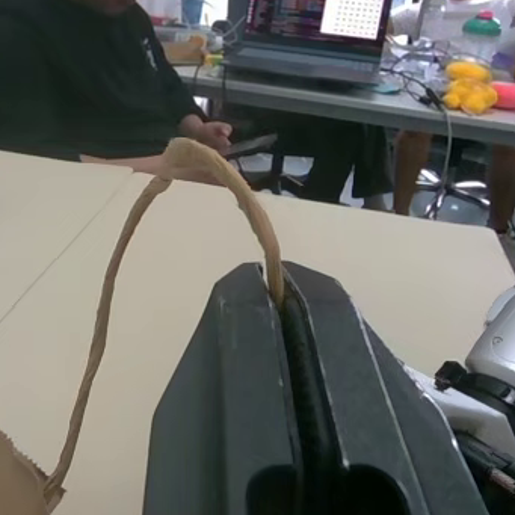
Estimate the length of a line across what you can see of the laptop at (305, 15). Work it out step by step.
Actual size ≈ 30.7 cm
Opposite edges: (246, 9), (388, 25)
Size in the image = √((388 − 246)² + (25 − 9)²) = 143 px
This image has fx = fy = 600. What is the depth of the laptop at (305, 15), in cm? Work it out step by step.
Depth = focal length × actual size / size in the image = 600 × 30.7 / 143 = 128.8 cm
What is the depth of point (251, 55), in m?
1.272
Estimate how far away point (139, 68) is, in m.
1.006
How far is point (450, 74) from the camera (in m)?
1.224
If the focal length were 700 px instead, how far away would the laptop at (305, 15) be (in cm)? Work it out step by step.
Depth = focal length × actual size / size in the image = 700 × 30.7 / 143 = 150.3 cm
